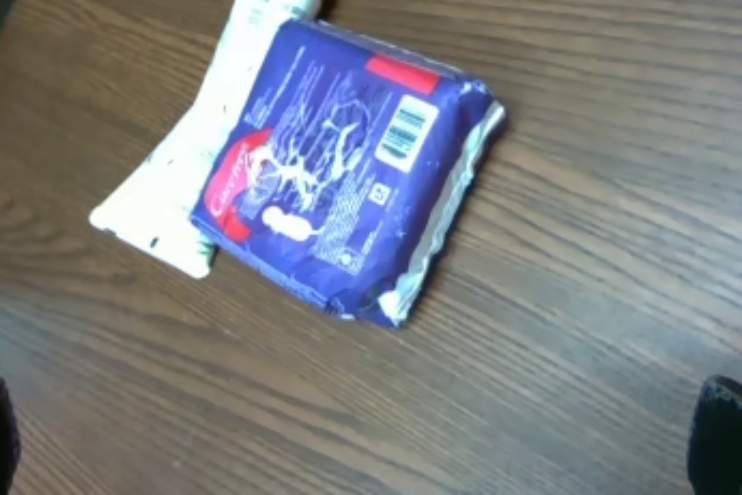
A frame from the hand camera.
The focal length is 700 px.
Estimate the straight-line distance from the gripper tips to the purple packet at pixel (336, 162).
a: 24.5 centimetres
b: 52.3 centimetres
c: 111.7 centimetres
a

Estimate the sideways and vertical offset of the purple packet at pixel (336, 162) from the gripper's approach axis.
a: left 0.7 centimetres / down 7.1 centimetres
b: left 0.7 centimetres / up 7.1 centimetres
a

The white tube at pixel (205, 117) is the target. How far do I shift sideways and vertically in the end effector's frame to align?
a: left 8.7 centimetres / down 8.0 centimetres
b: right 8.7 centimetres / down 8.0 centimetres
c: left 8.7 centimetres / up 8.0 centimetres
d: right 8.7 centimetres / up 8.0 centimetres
a

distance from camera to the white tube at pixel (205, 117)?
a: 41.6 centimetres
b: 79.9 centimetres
a

